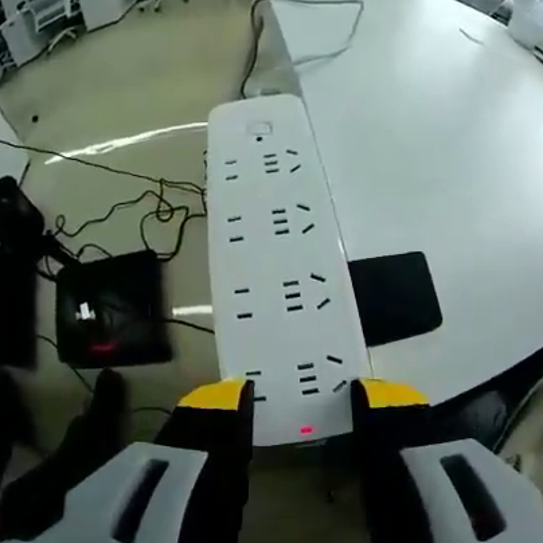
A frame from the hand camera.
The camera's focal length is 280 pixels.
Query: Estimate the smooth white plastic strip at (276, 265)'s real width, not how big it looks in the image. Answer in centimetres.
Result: Width-wise, the smooth white plastic strip at (276, 265) comes in at 7.2 centimetres.
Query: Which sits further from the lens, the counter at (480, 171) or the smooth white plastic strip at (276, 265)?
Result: Of the smooth white plastic strip at (276, 265) and the counter at (480, 171), the camera is farther from the counter.
